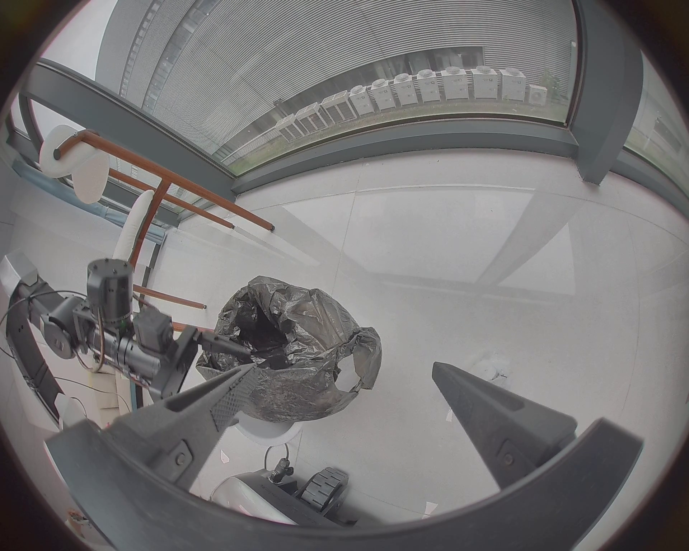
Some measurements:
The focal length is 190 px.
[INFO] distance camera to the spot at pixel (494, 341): 11 inches
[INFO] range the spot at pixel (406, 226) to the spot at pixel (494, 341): 12 inches
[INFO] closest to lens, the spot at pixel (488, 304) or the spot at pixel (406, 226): the spot at pixel (488, 304)
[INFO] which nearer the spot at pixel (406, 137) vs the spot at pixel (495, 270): the spot at pixel (495, 270)
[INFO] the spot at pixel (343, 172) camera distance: 22 inches
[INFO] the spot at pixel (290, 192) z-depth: 26 inches
